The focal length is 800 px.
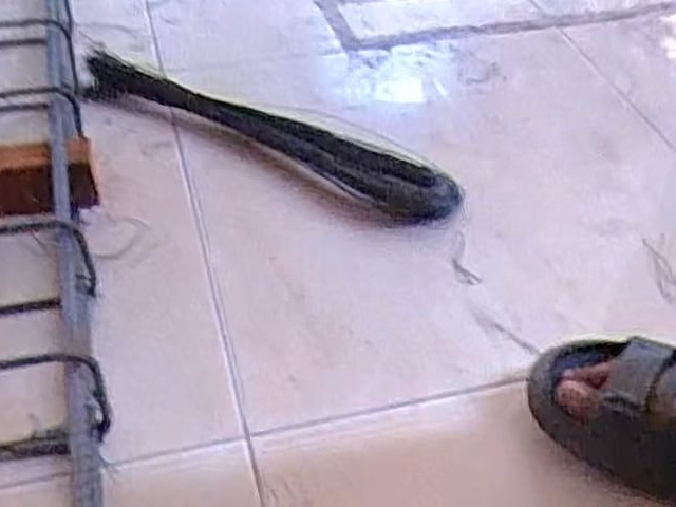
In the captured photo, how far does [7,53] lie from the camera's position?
835 millimetres

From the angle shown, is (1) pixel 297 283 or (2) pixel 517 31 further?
(2) pixel 517 31

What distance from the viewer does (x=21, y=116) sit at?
0.75 meters

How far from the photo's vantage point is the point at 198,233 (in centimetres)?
68.6

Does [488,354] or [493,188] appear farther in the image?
[493,188]

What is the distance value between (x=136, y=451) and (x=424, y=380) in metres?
0.21

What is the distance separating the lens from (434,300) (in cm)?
63.8

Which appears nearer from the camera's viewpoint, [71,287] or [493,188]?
[71,287]

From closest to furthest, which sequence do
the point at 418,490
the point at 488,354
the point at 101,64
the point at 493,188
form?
the point at 418,490
the point at 488,354
the point at 493,188
the point at 101,64

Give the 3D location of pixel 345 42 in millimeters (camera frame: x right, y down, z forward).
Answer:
(8, -223, 849)

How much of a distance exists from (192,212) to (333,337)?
0.18 meters

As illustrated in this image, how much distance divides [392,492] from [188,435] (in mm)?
145

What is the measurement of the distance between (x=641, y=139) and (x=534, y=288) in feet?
0.82

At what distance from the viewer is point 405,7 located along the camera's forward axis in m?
0.87

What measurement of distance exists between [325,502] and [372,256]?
21.5 cm

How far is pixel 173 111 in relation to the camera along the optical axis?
2.511ft

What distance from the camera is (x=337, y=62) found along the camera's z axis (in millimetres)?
827

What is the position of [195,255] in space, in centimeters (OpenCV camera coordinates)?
(-11.9, 0.1, 66.8)

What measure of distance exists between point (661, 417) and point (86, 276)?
16.77 inches

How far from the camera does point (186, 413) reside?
1.851 feet

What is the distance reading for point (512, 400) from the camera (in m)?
0.57

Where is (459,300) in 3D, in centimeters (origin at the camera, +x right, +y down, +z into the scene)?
(9.6, 3.7, 63.7)

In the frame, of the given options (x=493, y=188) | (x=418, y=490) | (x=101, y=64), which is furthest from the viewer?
(x=101, y=64)
